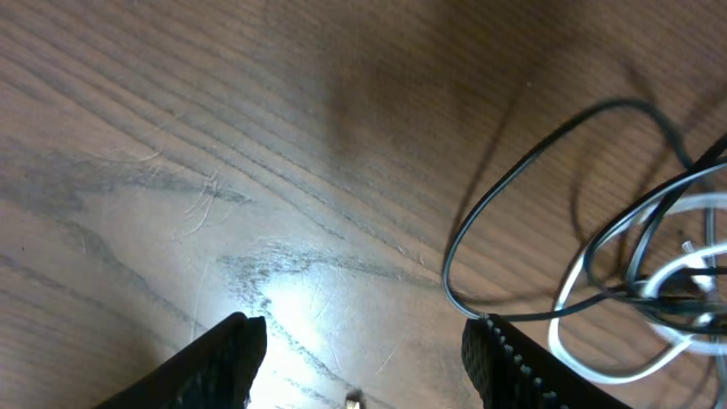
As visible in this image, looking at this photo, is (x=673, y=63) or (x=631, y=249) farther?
(x=631, y=249)

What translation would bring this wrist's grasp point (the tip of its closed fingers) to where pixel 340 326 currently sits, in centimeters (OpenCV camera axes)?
(-1.2, 2.6, 8.6)

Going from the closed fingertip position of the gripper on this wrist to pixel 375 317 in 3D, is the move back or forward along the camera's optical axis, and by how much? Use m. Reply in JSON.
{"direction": "forward", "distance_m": 0.086}

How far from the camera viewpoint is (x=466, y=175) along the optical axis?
0.165 meters

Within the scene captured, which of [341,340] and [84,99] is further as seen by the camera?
[341,340]

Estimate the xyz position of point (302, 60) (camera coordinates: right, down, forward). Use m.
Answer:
(-0.026, -0.059, 0.149)

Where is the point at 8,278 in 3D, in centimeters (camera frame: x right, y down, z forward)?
(-16.2, 3.3, 16.6)

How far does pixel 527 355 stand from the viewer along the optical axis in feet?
0.235

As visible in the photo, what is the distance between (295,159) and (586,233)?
14.1 centimetres

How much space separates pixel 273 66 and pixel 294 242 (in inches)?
2.99

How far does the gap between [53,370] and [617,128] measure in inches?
11.41

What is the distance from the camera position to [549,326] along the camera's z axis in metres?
0.189

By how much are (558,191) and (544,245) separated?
0.027 meters

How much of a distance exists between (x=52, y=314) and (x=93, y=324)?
0.018 metres

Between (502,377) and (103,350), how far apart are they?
188mm

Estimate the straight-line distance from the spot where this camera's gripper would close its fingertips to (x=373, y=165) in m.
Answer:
0.084

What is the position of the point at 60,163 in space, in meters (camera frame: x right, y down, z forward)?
(-0.129, -0.018, 0.154)

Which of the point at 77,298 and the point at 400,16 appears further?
the point at 77,298

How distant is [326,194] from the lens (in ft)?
0.538

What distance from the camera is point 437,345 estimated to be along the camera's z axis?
188mm

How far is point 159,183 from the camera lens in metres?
0.158

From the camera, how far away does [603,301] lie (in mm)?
187

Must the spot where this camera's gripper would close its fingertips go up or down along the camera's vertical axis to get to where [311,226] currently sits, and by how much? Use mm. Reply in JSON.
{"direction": "up", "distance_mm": 24}

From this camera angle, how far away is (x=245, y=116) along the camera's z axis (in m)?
0.153

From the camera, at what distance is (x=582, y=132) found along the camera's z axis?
0.535 feet
